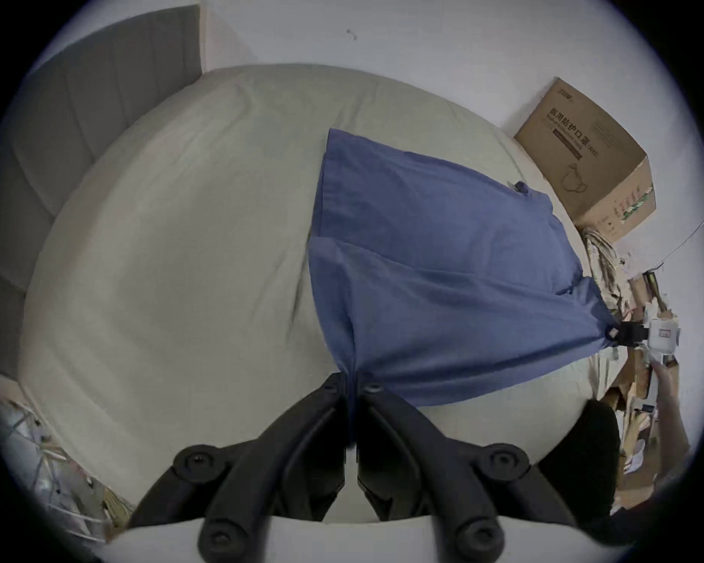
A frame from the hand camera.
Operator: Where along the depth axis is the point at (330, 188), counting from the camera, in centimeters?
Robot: 22.9cm
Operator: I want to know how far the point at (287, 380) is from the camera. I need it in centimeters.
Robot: 14.5cm
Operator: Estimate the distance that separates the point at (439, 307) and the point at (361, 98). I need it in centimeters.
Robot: 50.5cm
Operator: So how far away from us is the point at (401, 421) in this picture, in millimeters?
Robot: 62mm
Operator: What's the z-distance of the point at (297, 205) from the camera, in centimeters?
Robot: 21.1cm
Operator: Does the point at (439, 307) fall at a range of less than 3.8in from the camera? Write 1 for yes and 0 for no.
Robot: 0
